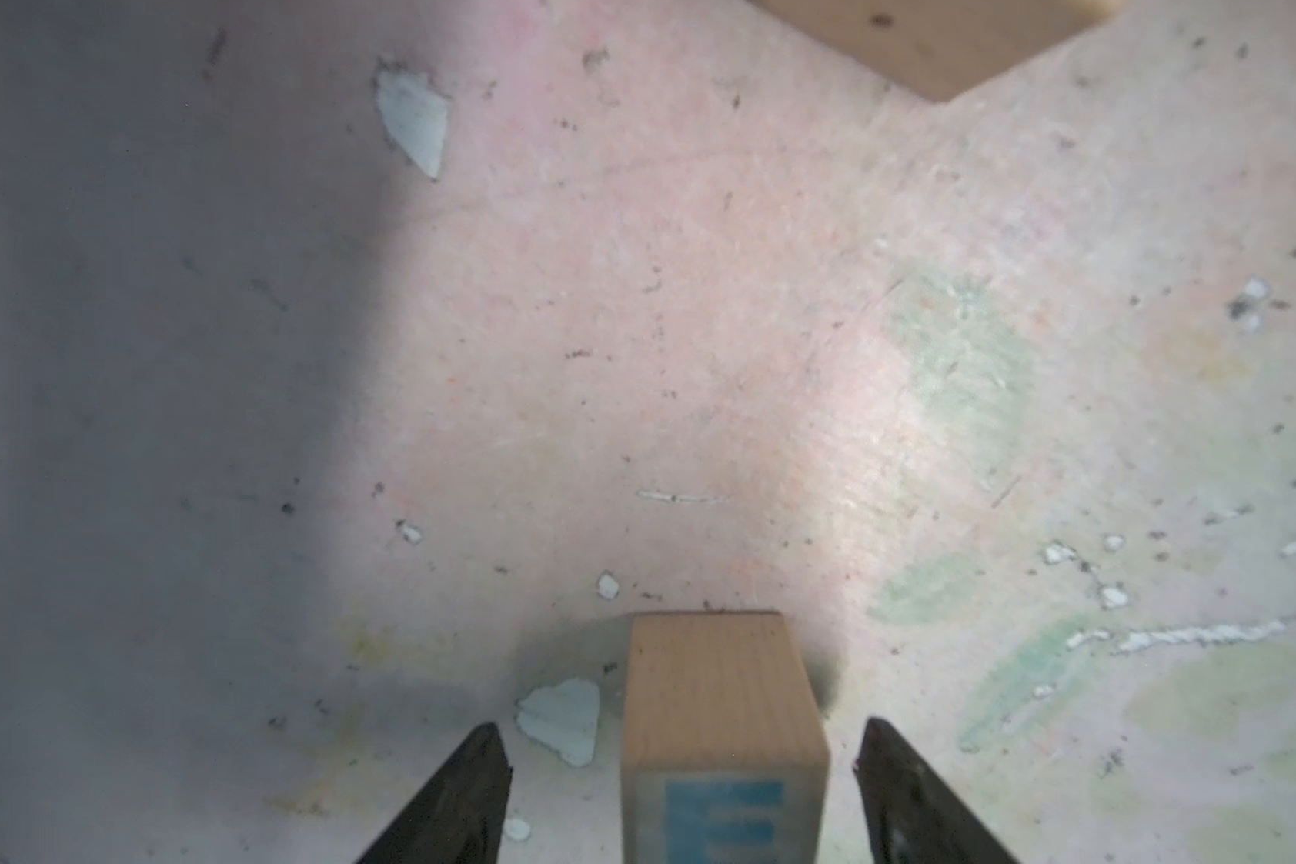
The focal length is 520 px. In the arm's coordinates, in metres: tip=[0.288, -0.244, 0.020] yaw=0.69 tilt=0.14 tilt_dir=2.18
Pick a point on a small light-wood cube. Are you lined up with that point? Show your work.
Small light-wood cube: at (725, 756)
Going straight down, the gripper lands at: (681, 707)
Error right in the picture ≈ 0.006 m
Error up in the picture ≈ 0.018 m (measured parallel to the ground, though from here the point appears below the landing spot)
Picture right, in the arm's axes = (cos(yaw), sin(yaw)) = (cos(0.69), sin(0.69)) = (0.771, 0.637)
Picture up, in the arm's axes = (-sin(yaw), cos(yaw)) = (-0.637, 0.771)
Move = error right · picture right + error up · picture up = 0.006 · (0.771, 0.637) + 0.018 · (-0.637, 0.771) = (-0.007, 0.018) m
Target = tip + move = (0.288, -0.244) + (-0.007, 0.018) = (0.281, -0.226) m
Distance to move = √((-0.007)² + 0.018²) = 0.019 m
Lined up (within 0.02 m)? 0.019 < 0.02, so yes
